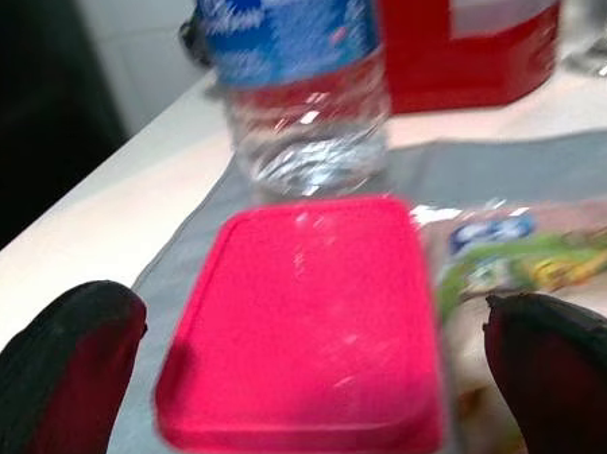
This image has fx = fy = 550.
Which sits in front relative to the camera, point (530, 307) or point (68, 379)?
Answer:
point (68, 379)
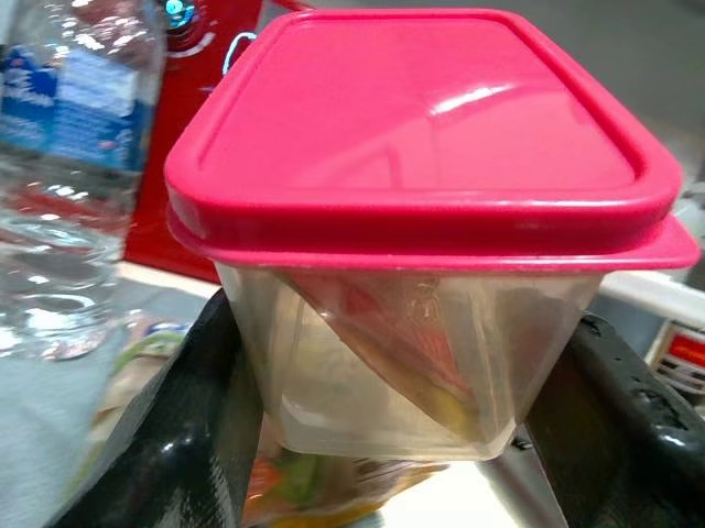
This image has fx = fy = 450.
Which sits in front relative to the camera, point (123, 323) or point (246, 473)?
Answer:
point (246, 473)
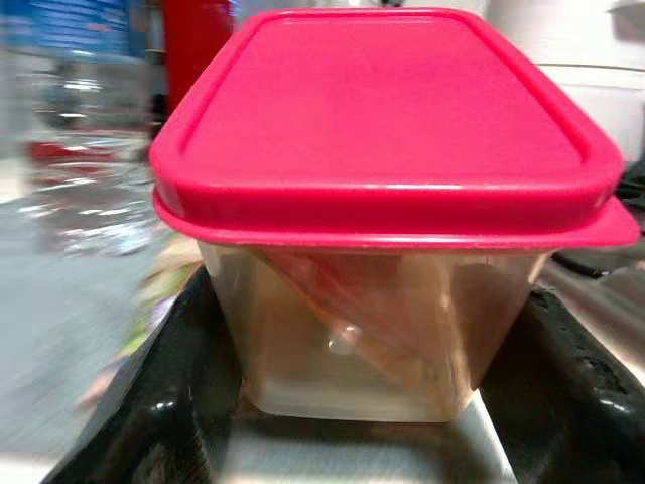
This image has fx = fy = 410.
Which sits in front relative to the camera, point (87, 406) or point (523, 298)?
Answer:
point (523, 298)
